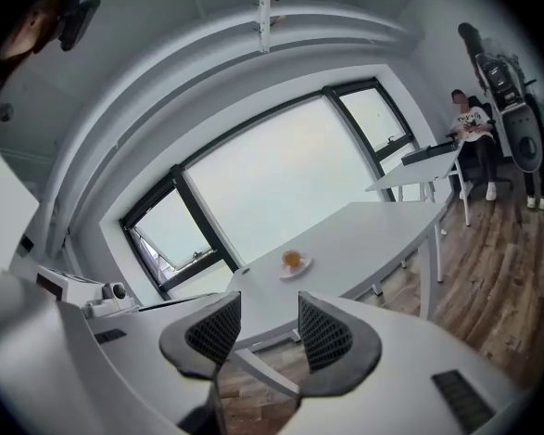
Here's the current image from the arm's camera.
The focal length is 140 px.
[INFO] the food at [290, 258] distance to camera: 49.9 cm
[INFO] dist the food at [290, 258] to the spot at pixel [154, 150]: 115.7 cm
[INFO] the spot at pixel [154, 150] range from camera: 78.0 cm
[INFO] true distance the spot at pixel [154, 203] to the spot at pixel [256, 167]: 101.4 cm
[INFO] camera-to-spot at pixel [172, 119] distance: 77.4 cm
